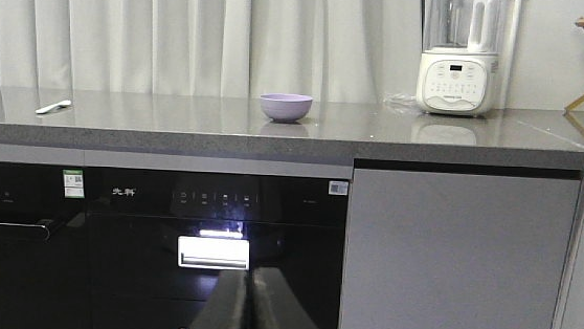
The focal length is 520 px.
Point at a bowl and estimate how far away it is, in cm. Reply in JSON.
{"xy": [281, 107], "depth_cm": 121.8}
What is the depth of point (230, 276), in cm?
11.3
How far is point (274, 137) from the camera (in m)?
1.086
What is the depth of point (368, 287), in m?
1.181
